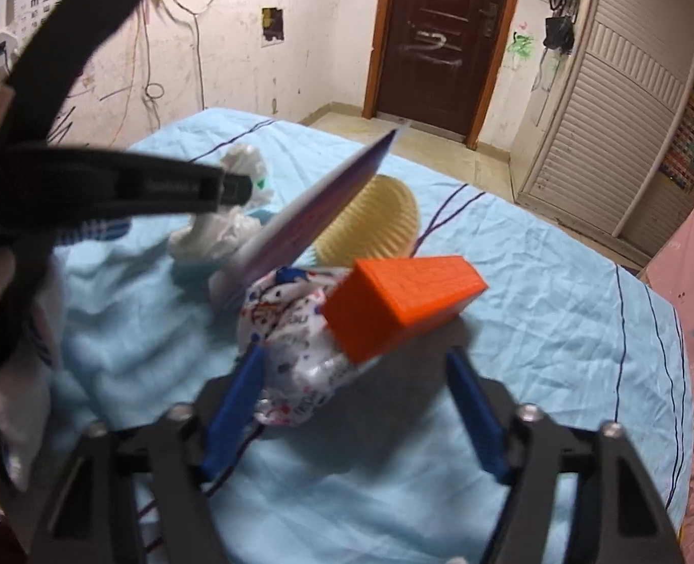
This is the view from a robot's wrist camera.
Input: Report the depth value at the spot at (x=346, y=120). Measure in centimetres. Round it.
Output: around 214 cm
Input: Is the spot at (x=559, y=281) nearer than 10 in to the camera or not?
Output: yes
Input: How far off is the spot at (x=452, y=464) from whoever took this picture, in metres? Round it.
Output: around 0.11 m
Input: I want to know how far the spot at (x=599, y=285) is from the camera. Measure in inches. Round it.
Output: around 7 in
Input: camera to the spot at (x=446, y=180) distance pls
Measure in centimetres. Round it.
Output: around 25 cm
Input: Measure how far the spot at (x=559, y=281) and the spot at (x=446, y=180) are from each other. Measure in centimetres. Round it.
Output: around 13 cm
